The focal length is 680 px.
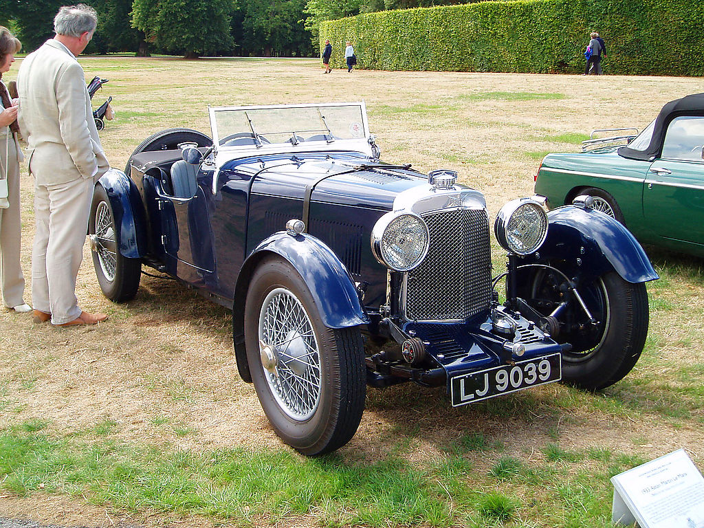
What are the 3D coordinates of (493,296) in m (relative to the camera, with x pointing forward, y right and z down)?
(3.76, 0.78, 0.18)

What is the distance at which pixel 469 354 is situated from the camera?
327 cm

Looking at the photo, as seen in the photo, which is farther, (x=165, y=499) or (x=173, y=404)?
(x=173, y=404)

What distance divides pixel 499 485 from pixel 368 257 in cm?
129

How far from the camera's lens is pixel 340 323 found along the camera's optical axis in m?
2.94

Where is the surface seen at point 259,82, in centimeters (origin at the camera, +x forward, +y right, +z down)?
(2695, -365, -714)

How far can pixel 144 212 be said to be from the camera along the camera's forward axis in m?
5.35

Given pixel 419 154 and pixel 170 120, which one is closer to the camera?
pixel 419 154

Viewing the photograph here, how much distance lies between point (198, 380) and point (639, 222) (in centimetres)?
418

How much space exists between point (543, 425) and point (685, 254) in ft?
12.5

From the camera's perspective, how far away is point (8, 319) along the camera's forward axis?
5.12 meters

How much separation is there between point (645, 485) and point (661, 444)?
87 cm

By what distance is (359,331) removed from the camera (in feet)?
10.0

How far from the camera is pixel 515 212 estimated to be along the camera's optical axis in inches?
140

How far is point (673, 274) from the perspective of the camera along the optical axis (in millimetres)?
5934

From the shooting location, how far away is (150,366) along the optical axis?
435 centimetres

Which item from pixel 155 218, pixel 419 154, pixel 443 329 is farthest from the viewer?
pixel 419 154

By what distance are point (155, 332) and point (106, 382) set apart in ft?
2.75

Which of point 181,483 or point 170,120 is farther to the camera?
point 170,120

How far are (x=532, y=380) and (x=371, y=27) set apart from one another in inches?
1339

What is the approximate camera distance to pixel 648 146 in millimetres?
6293

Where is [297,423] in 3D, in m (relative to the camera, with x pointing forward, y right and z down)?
(3.24, -0.26, 0.76)

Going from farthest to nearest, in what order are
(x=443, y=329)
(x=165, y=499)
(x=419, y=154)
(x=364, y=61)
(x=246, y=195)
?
(x=364, y=61) → (x=419, y=154) → (x=246, y=195) → (x=443, y=329) → (x=165, y=499)
